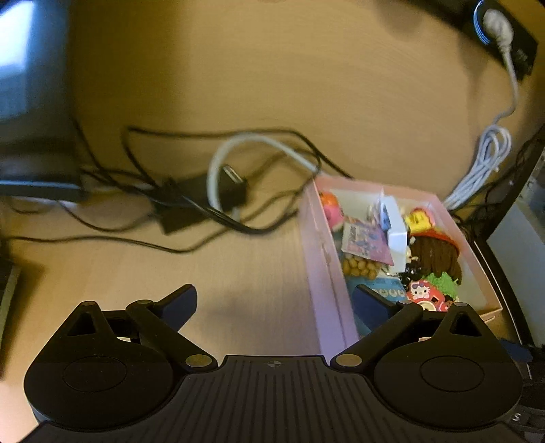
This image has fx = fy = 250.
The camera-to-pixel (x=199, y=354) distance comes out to 6.4 centimeters.
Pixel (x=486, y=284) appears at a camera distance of 21.2 centimeters.
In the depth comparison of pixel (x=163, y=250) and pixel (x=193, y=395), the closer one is pixel (x=193, y=395).
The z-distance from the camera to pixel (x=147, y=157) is 31.3 centimeters.
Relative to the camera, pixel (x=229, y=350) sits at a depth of 20.0 centimeters.
